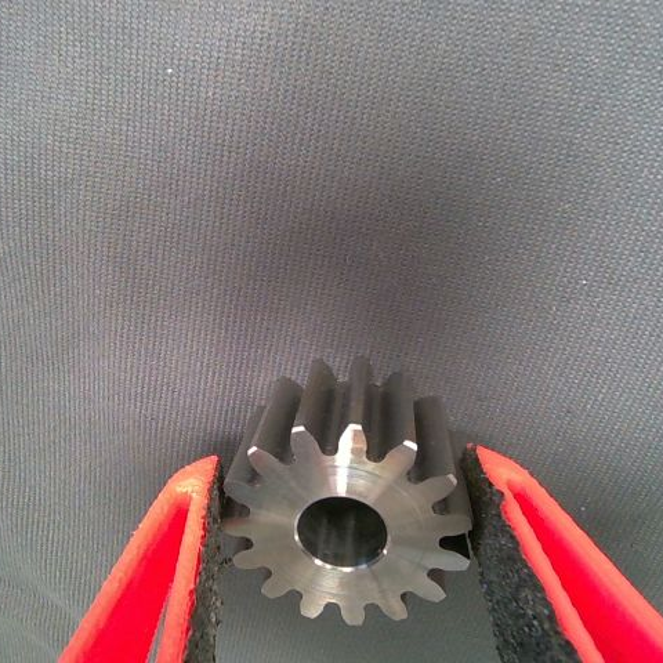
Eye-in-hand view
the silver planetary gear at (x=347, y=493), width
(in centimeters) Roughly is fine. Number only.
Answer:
4
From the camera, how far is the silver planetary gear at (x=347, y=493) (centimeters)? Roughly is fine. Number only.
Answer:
8
